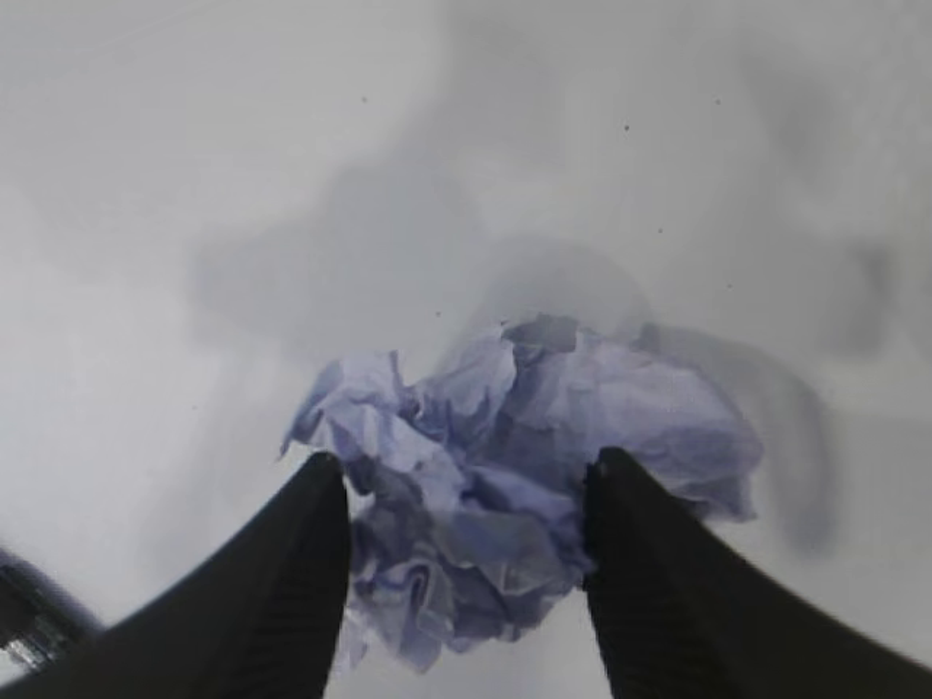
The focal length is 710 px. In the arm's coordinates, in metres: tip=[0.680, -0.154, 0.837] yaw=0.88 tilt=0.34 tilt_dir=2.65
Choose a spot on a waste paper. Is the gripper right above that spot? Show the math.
Waste paper: at (516, 474)
Where the gripper would land: (462, 472)
Offset right in the picture ≈ 0.009 m
Offset up in the picture ≈ 0.002 m
Picture right, in the arm's axes = (cos(yaw), sin(yaw)) = (cos(0.88), sin(0.88)) = (0.637, 0.771)
Picture up, in the arm's axes = (-sin(yaw), cos(yaw)) = (-0.771, 0.637)
Move = offset right × picture right + offset up × picture up = 0.009 × (0.637, 0.771) + 0.002 × (-0.771, 0.637) = (0.004, 0.008) m
Target = tip + move = (0.680, -0.154) + (0.004, 0.008) = (0.684, -0.146) m
Length of the move = √(0.004² + 0.008²) = 0.009 m
Lined up (within 0.02 m)? 0.009 < 0.02, so yes
